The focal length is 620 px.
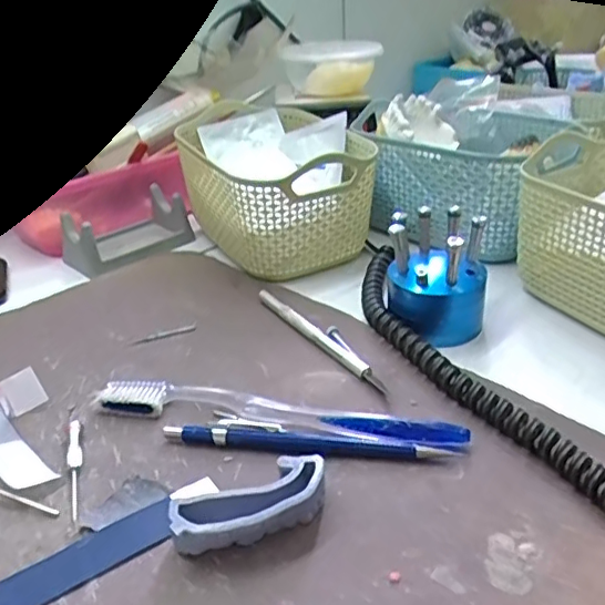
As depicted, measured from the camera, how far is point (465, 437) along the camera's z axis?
28.9cm

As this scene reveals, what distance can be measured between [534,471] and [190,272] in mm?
287

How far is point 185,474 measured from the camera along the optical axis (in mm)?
287

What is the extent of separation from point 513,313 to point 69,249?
1.100 feet

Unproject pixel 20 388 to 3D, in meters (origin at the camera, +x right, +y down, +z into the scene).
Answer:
(-0.150, 0.046, 0.332)

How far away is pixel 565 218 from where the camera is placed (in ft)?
1.172

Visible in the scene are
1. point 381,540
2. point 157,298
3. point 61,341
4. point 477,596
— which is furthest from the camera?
point 157,298

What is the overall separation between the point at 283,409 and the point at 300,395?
0.022m

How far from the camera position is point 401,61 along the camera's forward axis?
3.462ft

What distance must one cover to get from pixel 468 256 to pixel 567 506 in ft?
0.528

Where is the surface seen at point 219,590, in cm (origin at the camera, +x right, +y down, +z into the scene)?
(-3.1, 10.8, 23.4)

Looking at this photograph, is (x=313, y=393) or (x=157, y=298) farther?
(x=157, y=298)

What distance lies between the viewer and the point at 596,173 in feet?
1.425

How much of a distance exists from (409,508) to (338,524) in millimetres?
31

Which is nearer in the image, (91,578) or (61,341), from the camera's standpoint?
(91,578)

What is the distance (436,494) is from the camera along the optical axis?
26.9cm

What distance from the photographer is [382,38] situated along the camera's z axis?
3.521 feet

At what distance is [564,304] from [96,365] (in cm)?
28.6

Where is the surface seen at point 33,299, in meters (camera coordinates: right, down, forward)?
(-0.196, -0.002, 0.454)

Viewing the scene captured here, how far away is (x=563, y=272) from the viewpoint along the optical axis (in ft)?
1.226

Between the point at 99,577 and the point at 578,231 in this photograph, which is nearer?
the point at 99,577

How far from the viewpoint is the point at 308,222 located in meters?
0.431

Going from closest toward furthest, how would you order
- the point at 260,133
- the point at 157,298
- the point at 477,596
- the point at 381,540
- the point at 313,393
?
the point at 477,596
the point at 381,540
the point at 313,393
the point at 157,298
the point at 260,133
